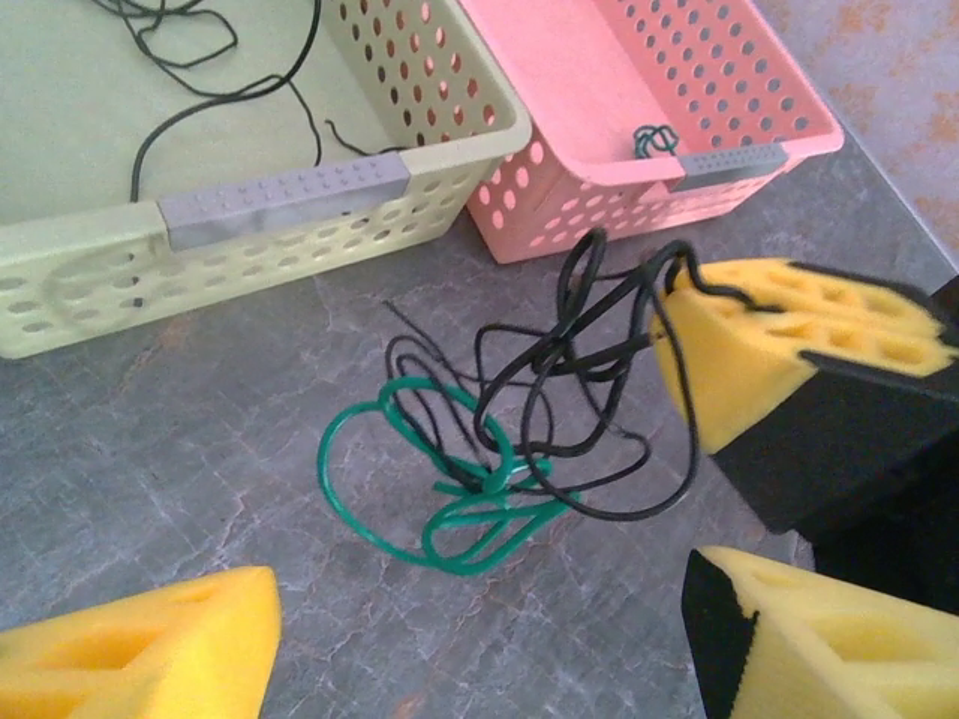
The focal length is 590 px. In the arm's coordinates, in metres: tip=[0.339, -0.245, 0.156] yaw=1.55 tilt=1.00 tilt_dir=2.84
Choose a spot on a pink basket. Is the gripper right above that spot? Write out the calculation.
Pink basket: pixel (555, 195)
Where the gripper would land: (328, 629)
Offset right in the picture ≈ 0.064 m
Offset up in the picture ≈ 0.165 m
Picture right, in the arm's axes = (cos(yaw), sin(yaw)) = (cos(1.55), sin(1.55)) = (0.021, 1.000)
Picture up, in the arm's axes = (-sin(yaw), cos(yaw)) = (-1.000, 0.021)
Move = offset right × picture right + offset up × picture up = 0.064 × (0.021, 1.000) + 0.165 × (-1.000, 0.021) = (-0.164, 0.067) m
Target = tip + move = (0.339, -0.245) + (-0.164, 0.067) = (0.175, -0.178) m
Length of the move = √((-0.164)² + 0.067²) = 0.177 m
Lined up (within 0.02 m)? 0.177 ≥ 0.02, so no
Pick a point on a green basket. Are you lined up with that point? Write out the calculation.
Green basket: pixel (225, 255)
Where the gripper would land: (328, 629)
Offset right in the picture ≈ -0.057 m
Offset up in the picture ≈ 0.117 m
Picture right, in the arm's axes = (cos(yaw), sin(yaw)) = (cos(1.55), sin(1.55)) = (0.021, 1.000)
Picture up, in the arm's axes = (-sin(yaw), cos(yaw)) = (-1.000, 0.021)
Move = offset right × picture right + offset up × picture up = -0.057 × (0.021, 1.000) + 0.117 × (-1.000, 0.021) = (-0.118, -0.055) m
Target = tip + move = (0.339, -0.245) + (-0.118, -0.055) = (0.221, -0.300) m
Length of the move = √((-0.118)² + (-0.055)²) = 0.130 m
Lined up (within 0.02 m)? 0.130 ≥ 0.02, so no
